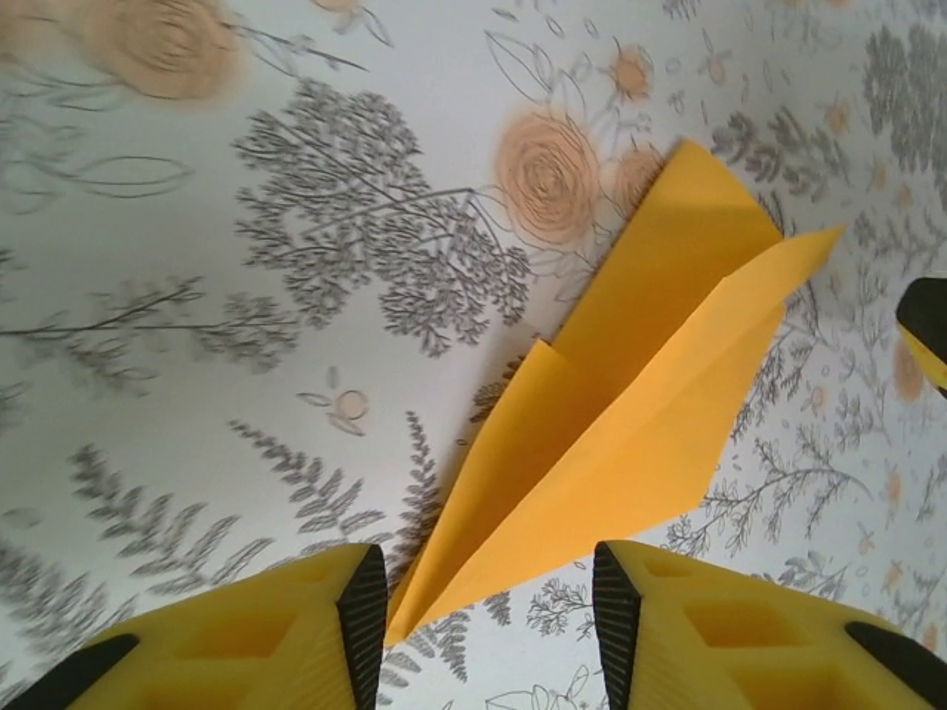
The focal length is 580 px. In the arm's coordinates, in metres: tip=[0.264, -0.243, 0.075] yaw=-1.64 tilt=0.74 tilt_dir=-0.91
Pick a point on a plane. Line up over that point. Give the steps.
Plane: pixel (637, 400)
Where the gripper would land: (352, 498)
Offset right in the picture ≈ 0.086 m
Offset up in the picture ≈ 0.021 m
Picture right, in the arm's axes = (cos(yaw), sin(yaw)) = (cos(-1.64), sin(-1.64)) = (-0.069, -0.998)
Picture up, in the arm's axes = (-sin(yaw), cos(yaw)) = (0.998, -0.069)
Move = offset right × picture right + offset up × picture up = 0.086 × (-0.069, -0.998) + 0.021 × (0.998, -0.069) = (0.015, -0.087) m
Target = tip + move = (0.264, -0.243) + (0.015, -0.087) = (0.279, -0.330) m
Length of the move = √(0.015² + (-0.087)²) = 0.088 m
Lined up before moving (within 0.02 m)? 0.088 ≥ 0.02, so no
